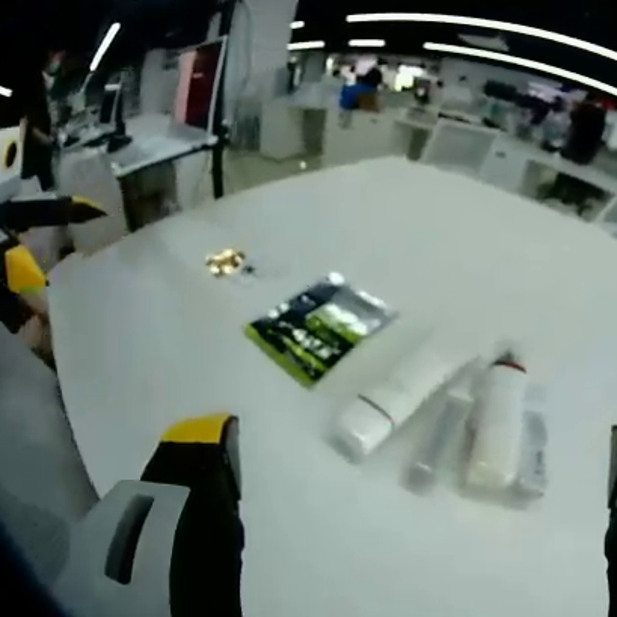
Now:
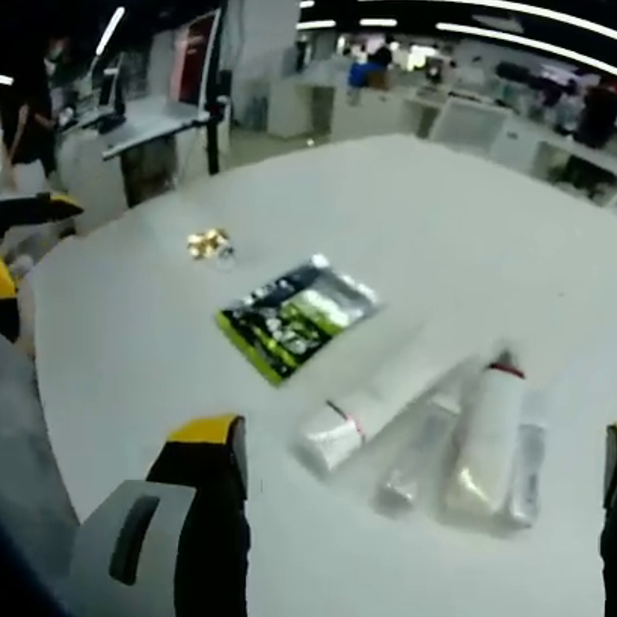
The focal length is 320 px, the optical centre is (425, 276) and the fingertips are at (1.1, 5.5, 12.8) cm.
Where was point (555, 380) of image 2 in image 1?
[555, 376]
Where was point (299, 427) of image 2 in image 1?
[335, 419]
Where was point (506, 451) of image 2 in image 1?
[514, 433]
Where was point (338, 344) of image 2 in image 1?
[360, 350]
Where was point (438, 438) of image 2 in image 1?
[455, 423]
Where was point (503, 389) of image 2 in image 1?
[508, 382]
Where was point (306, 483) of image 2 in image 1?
[340, 466]
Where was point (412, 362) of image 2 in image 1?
[427, 361]
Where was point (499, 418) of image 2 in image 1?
[506, 406]
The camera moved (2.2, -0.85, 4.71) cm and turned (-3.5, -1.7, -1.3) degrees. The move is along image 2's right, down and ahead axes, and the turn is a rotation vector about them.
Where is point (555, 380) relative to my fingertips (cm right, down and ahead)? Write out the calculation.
Same point in image 1: (555, 376)
Lens distortion: significant, but it mostly cancels in the depth
Without the rotation = (555, 376) rotated by (3.5, 1.7, 1.3) degrees = (562, 359)
Disparity in y = 359 - 380 = -21 px
Pixels from centre = 359 - 276 = 83 px
Depth = (focal length · move down - pixels from centre · move ahead) / disparity = (320 · (-0.85) - 83 · 4.71) / (-21) = (-272 - 390.93) / (-21) = -662.93 / (-21) = 31.6 cm
Right of the camera ≈ 14.3 cm
Down from the camera ≈ 11.4 cm
Offset = (right, down, depth) - fingertips = (14.3, 11.4, 31.6) - (1.1, 5.5, 12.8) = (13.2, 5.9, 18.8) cm
Would closing now pinch that exact spot? no
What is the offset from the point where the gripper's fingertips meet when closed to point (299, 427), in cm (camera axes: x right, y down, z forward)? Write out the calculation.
Same point in image 1: (335, 419)
Lens distortion: too large to triangulate
Depth by eye ≈ 20.2 cm
Right of the camera ≈ -9.2 cm
Down from the camera ≈ 11.0 cm
Offset = (right, down, depth) - fingertips = (-9.2, 11.0, 20.2) - (1.1, 5.5, 12.8) = (-10.3, 5.5, 7.4) cm
Would closing now pinch that exact spot? no
